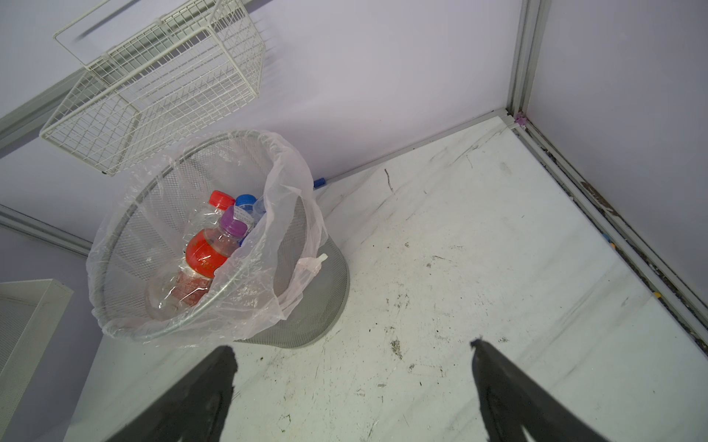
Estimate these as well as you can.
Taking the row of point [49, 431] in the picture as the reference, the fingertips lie above it.
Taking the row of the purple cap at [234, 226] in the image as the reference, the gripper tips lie below it.
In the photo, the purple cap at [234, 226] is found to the left of the gripper.
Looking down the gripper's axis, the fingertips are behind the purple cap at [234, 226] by 17.8 centimetres.
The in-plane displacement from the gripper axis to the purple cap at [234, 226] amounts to 12.4 centimetres left and 4.6 centimetres down.
